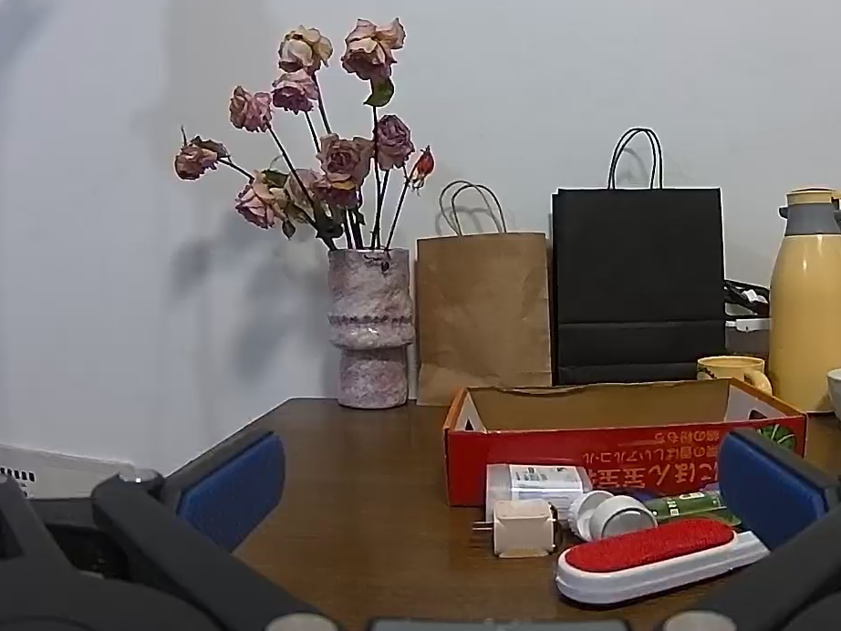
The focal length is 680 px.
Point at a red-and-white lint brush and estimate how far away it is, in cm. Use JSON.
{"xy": [659, 557], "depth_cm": 39.6}
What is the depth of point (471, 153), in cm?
110.1
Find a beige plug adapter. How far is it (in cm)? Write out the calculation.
Location: (522, 527)
Endpoints: (493, 529), (554, 529)
Apparent size = 554 − 493 = 61 px
Actual size ≈ 4.3 cm
Distance from the camera = focal length × actual size ÷ apparent size = 680 × 4.3 ÷ 61 = 47.9 cm
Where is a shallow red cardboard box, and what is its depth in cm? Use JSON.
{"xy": [627, 443], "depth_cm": 57.1}
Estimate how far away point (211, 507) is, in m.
0.11
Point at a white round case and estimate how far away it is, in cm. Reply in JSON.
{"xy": [613, 512], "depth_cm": 45.0}
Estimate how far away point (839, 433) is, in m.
0.75
